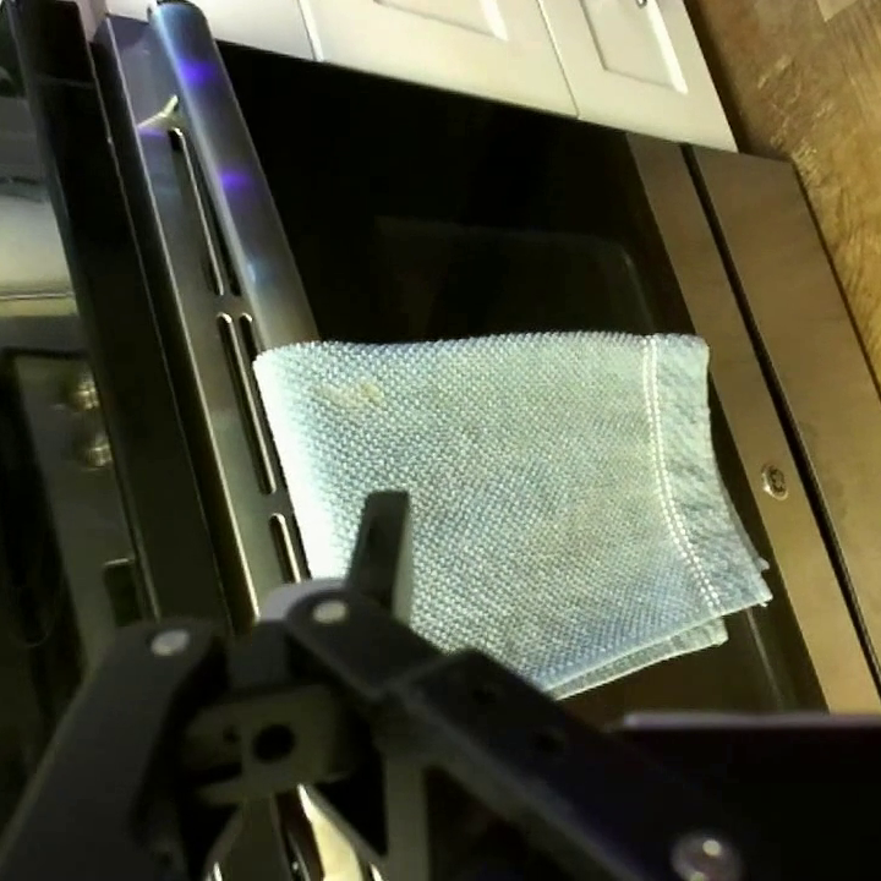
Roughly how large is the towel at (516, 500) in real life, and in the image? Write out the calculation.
Physical size: about 21.0 cm
Opposite edges: (474, 339), (567, 694)
Size in pixels = sqrt((567 - 474)^2 + (694 - 339)^2) = 367 px
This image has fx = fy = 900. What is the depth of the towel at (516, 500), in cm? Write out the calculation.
Distance from the camera = focal length * physical size / size in pixels = 900 * 21.0 / 367 = 51.5 cm
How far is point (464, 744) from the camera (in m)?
0.084
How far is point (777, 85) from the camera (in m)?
1.134
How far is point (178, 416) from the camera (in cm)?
48.7
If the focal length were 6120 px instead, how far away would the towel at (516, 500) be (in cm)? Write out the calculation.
Distance from the camera = focal length * physical size / size in pixels = 6120 * 21.0 / 367 = 350.2 cm
